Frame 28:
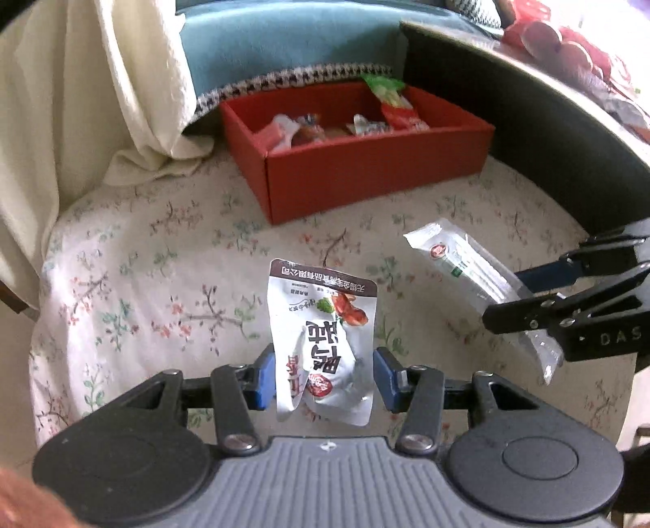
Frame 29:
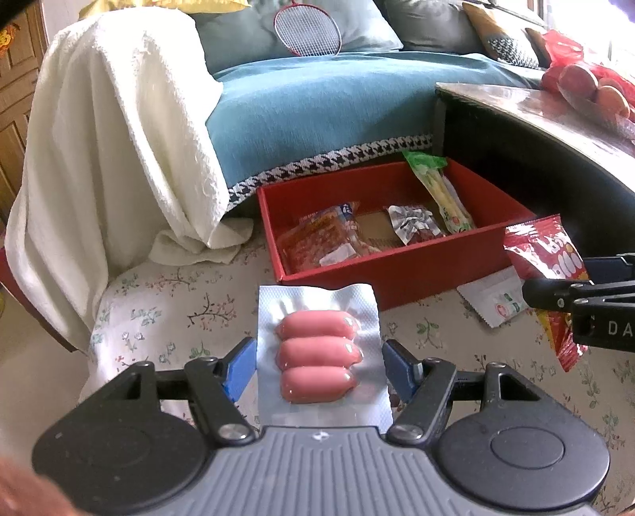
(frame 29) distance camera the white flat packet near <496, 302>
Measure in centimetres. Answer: The camera is 26.6 centimeters from the white flat packet near <496, 302>.
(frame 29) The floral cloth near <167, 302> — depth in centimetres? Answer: Somewhere near 31.4 centimeters.
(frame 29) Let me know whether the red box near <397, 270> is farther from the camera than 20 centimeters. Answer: yes
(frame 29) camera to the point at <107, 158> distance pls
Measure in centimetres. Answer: Close to 25.1 centimeters.
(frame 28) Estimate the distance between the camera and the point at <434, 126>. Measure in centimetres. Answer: 37.4 centimeters from the camera.
